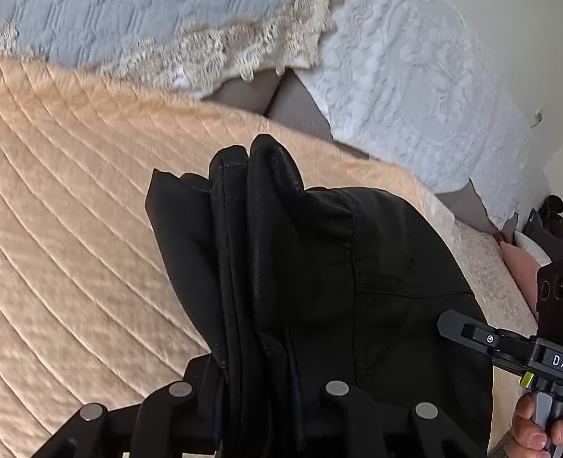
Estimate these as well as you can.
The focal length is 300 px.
* **sensor-to-peach quilt @ <19, 237> distance:** 6.7 inches.
* **viewer distance to the point at <33, 216>:** 7.4 inches.
* **the point at <150, 163> depth estimate:** 12.3 inches.
* **the point at <252, 132> distance from lens:** 17.9 inches.
* **viewer distance to the point at <267, 359>:** 3.5 inches.
* **range to the point at <210, 399>:** 2.8 inches.
* **camera depth of the point at <154, 321>:** 7.6 inches.
